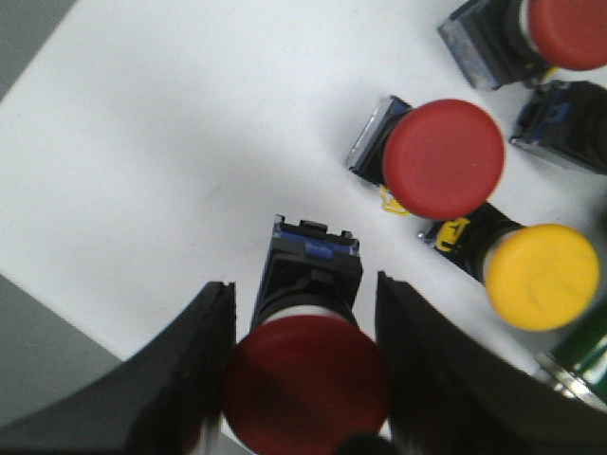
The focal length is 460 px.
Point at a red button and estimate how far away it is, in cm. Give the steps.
Location: (306, 386)
Edges: (224, 385), (388, 385)
Span in the image = 388 − 224 = 164 px
True span ≈ 3.7 cm
Distance from the camera = focal length × true span / span in the image = 460 × 3.7 / 164 = 10.4 cm
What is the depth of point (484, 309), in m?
0.241
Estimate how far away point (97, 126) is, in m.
0.209
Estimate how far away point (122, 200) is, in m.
0.217
